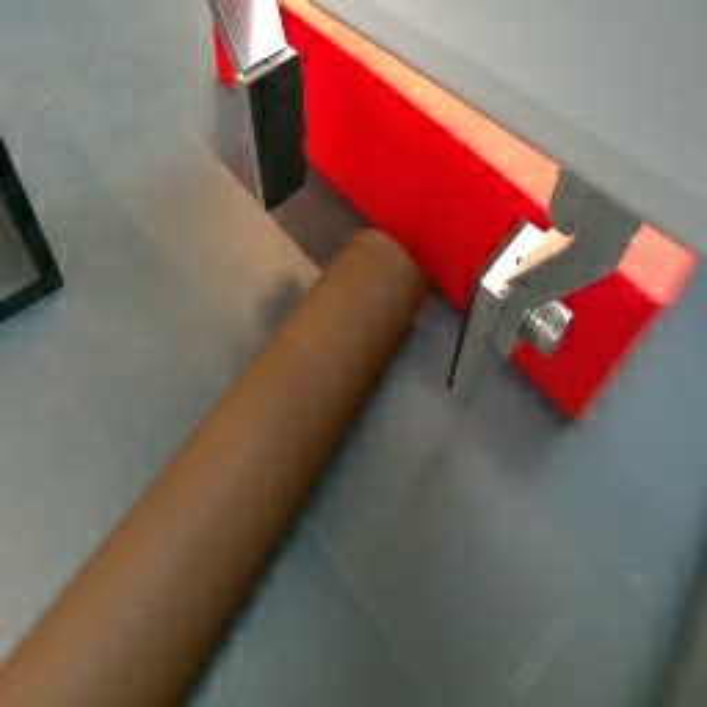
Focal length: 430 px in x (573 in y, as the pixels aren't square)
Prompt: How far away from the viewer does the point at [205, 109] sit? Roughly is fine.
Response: 23 cm.

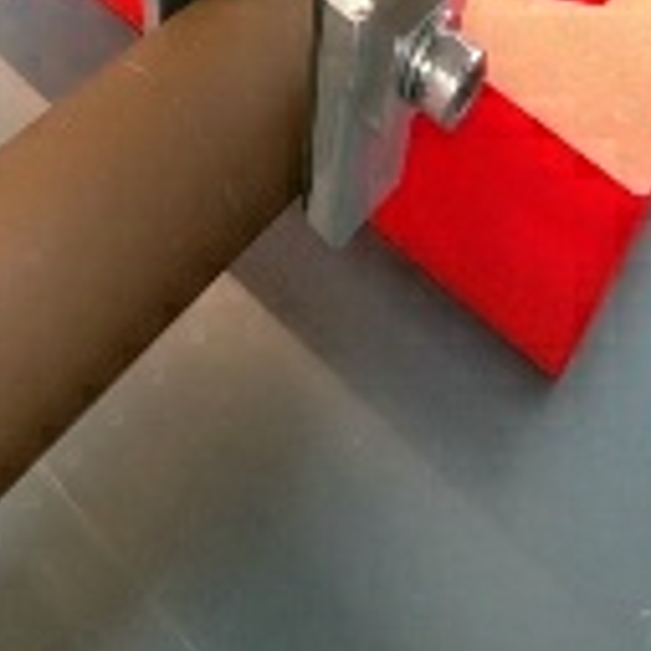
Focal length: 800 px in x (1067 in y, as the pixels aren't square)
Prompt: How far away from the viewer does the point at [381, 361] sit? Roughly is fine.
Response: 19 cm.

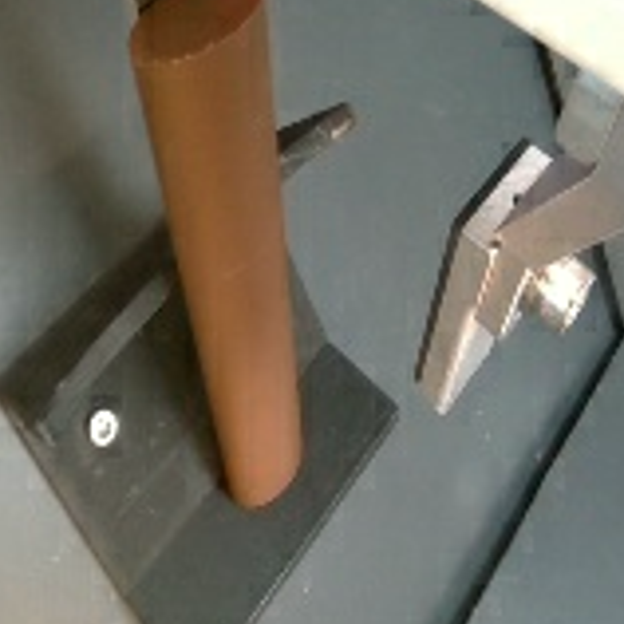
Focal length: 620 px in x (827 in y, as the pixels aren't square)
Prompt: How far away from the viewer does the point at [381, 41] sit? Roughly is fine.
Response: 31 cm.

